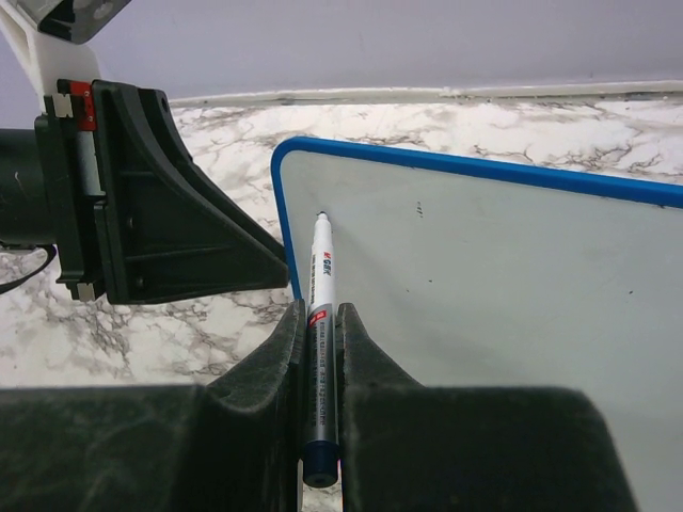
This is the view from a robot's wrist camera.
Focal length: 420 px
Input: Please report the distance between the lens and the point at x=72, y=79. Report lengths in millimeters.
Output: 178
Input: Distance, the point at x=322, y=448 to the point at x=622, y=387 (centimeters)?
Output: 13.6
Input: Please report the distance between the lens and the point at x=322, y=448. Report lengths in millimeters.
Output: 91
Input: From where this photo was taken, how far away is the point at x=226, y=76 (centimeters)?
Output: 69.5
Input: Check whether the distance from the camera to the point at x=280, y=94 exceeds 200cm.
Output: No.
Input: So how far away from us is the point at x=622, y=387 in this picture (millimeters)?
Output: 164
